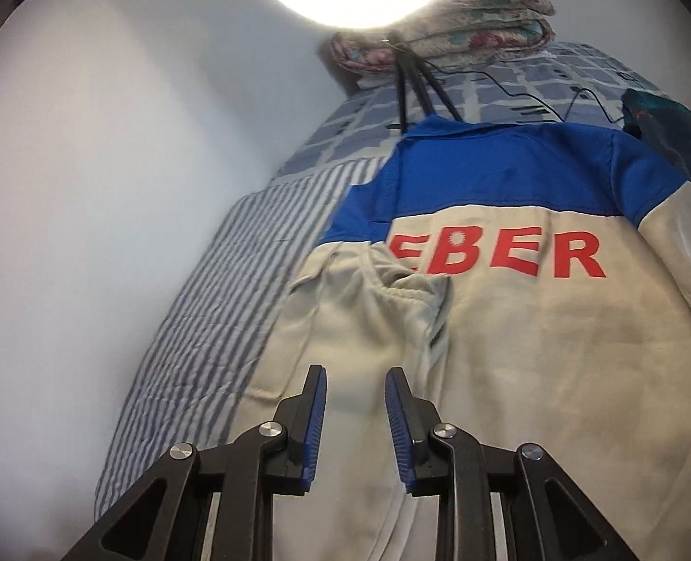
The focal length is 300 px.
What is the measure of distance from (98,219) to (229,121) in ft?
1.197

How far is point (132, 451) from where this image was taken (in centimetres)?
27.0

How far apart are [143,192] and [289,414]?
520 mm

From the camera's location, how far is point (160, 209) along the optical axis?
1.487 feet

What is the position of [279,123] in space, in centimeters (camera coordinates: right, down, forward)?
(-17.6, -42.3, 70.1)

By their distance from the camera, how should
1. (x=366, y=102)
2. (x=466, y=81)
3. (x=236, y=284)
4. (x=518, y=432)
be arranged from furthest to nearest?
(x=366, y=102) → (x=466, y=81) → (x=236, y=284) → (x=518, y=432)

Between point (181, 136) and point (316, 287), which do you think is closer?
point (316, 287)

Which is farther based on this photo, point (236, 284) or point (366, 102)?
point (366, 102)

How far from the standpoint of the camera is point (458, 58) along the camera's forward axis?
708mm

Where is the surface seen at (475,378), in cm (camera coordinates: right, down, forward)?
(8.2, 6.0, 16.5)

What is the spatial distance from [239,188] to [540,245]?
1.947 feet

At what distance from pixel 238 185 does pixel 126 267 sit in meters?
0.308

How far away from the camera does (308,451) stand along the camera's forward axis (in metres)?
0.070

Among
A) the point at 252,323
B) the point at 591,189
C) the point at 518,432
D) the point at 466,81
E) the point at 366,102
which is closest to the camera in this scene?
the point at 518,432

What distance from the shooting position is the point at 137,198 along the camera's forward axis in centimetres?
41.1

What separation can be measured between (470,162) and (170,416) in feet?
1.523

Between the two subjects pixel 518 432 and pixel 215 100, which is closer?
pixel 518 432

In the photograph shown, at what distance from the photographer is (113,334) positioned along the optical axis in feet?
1.222

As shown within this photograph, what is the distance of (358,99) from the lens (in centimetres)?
88.5

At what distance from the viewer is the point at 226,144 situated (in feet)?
1.865

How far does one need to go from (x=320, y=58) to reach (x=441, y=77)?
1.429 feet

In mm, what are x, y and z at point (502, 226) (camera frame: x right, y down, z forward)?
(138, -49, 232)

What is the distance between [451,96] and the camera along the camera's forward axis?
55.8 cm
